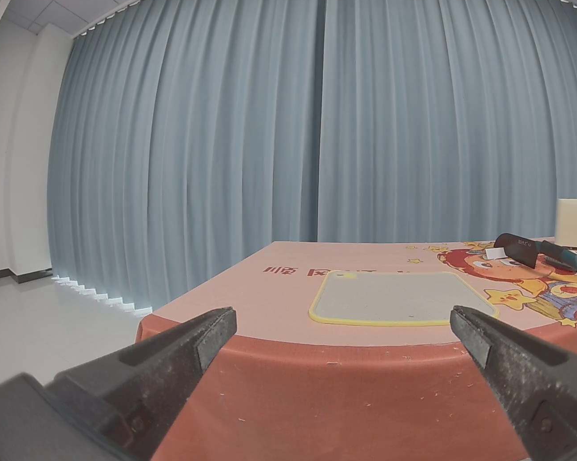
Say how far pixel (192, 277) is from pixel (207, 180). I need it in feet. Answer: 2.1
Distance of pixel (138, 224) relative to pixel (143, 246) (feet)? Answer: 0.5
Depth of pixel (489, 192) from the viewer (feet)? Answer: 3.2
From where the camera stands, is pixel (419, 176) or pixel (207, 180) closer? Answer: pixel (419, 176)
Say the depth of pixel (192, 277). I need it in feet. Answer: 5.1
